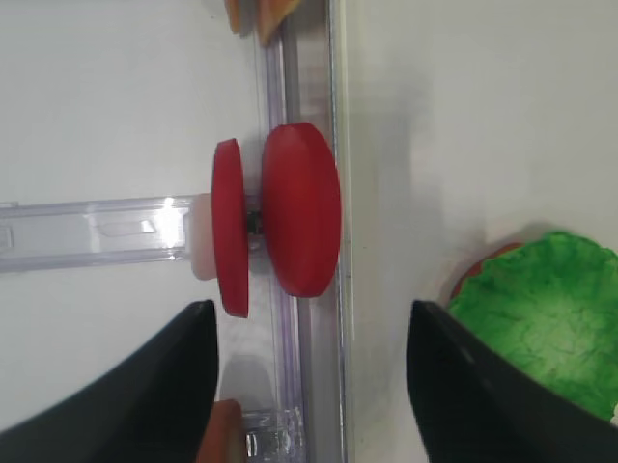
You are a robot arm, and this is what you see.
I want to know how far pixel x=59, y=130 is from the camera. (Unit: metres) 0.246 meters
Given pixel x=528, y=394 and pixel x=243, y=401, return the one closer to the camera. pixel x=528, y=394
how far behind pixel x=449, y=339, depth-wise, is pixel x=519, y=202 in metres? 0.172 meters
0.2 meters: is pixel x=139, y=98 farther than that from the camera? yes
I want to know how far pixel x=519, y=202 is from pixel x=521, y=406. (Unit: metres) 0.215 meters
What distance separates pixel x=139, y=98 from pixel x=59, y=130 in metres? 0.044 meters
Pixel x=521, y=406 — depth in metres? 0.072 meters
